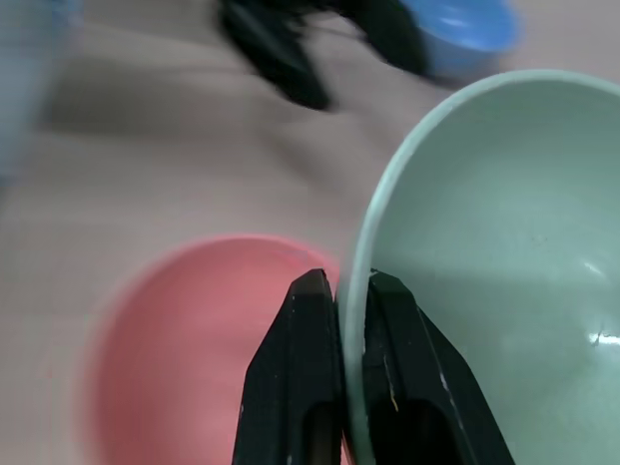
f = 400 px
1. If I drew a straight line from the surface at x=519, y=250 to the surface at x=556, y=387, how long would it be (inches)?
Approximately 1.8 in.
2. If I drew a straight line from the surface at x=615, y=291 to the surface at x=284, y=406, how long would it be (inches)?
Approximately 5.0 in.
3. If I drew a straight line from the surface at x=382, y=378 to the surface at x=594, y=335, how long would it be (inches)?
Approximately 4.1 in.
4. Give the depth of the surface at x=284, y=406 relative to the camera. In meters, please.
Approximately 0.058 m.
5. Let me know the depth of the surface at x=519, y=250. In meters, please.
Looks like 0.124 m.
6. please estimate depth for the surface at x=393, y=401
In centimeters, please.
That's 6.1 cm.
